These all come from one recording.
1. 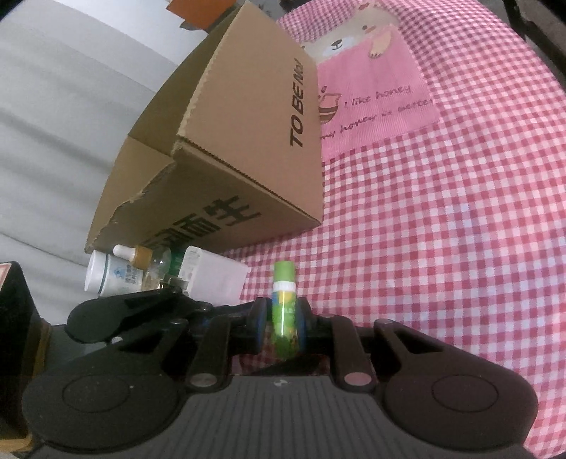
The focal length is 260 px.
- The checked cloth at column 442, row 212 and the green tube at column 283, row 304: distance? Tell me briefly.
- Close to 0.087 meters.
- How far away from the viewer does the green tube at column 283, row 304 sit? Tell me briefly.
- Roughly 0.129 meters.
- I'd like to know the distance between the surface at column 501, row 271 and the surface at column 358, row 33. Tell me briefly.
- Approximately 0.222 meters.
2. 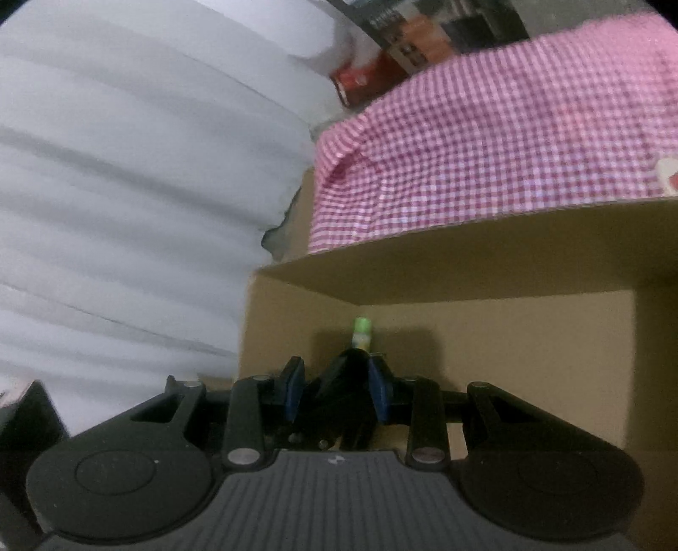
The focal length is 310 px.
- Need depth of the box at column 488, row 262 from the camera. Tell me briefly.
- I'd say 0.142 meters.
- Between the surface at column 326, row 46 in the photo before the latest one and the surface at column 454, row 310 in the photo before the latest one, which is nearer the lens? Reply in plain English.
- The surface at column 454, row 310 in the photo before the latest one, by the look of it.
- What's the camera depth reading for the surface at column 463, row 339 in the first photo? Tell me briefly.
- Roughly 0.078 meters from the viewpoint.
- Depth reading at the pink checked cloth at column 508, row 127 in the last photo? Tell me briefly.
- 0.203 meters from the camera.
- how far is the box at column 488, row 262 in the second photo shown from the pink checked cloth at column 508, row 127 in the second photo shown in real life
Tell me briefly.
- roughly 0.147 meters
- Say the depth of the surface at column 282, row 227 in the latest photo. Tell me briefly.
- 1.278 meters.
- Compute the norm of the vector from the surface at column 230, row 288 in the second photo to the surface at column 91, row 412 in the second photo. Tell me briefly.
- Roughly 0.709 meters.
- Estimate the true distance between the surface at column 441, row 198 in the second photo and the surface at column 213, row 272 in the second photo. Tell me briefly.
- My estimate is 1.017 meters.
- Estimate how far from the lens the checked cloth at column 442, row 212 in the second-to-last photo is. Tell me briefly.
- Maybe 0.100 meters.
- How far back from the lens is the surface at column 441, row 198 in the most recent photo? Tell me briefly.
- The depth is 0.248 meters.
